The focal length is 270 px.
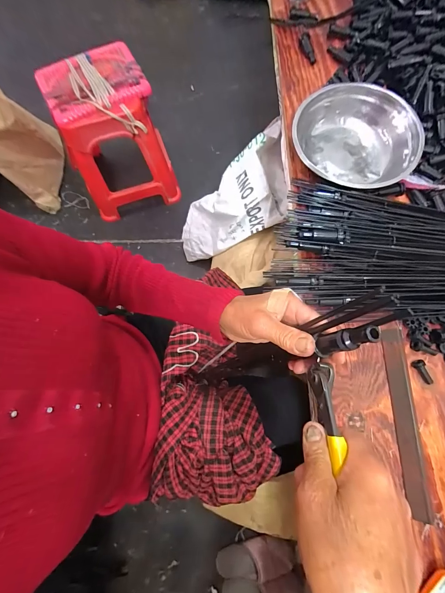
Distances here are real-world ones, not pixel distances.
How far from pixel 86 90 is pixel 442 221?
3.768 ft

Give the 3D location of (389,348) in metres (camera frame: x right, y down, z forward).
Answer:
(0.275, 0.085, 0.439)

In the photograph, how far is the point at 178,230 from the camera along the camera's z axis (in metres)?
1.479

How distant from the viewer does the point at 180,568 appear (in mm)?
1020

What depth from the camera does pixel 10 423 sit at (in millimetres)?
180

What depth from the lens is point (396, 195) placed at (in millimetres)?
505

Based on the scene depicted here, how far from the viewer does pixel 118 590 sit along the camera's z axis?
0.992m

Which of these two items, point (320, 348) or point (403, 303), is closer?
point (320, 348)

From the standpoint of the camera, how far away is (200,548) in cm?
102.9

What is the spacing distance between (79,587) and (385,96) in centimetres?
150.1

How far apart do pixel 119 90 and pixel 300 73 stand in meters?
0.685

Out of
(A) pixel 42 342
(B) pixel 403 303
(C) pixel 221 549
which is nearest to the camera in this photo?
(A) pixel 42 342

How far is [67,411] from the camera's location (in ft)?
0.744

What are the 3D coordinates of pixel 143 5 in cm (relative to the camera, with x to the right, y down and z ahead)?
(-52.0, -192.8, 176.8)

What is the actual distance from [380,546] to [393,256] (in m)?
0.391

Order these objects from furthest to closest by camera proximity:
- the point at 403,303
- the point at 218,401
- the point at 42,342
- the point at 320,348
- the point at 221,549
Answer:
the point at 221,549
the point at 218,401
the point at 403,303
the point at 320,348
the point at 42,342

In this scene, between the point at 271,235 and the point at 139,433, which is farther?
the point at 271,235

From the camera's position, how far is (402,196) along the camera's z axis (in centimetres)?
50.3

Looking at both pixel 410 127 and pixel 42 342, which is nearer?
pixel 42 342

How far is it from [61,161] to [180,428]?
1544mm

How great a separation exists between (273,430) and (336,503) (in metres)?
0.421

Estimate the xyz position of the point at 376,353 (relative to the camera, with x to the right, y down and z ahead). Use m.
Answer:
(0.252, 0.094, 0.438)

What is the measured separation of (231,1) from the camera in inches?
67.71
